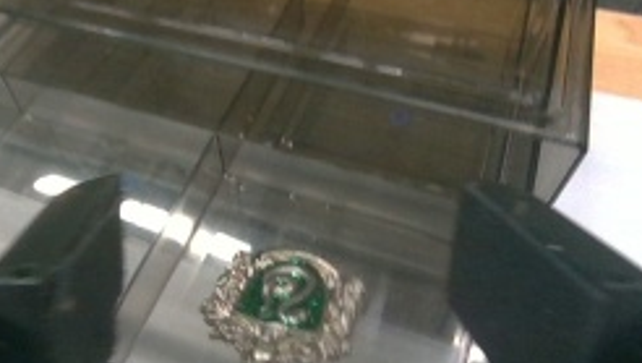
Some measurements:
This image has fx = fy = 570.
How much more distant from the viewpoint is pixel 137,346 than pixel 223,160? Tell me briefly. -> Approximately 0.046 metres.
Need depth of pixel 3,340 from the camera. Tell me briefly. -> Maybe 0.063 metres.
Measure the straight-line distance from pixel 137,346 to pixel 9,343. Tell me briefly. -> 0.144 metres
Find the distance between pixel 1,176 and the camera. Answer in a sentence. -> Pixel 1,176 sits about 0.232 metres away.
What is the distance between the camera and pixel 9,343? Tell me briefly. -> Roughly 0.063 metres from the viewpoint.
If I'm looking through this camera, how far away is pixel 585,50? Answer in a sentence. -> It's about 0.142 metres away.
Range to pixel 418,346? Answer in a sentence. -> I'd estimate 0.205 metres.
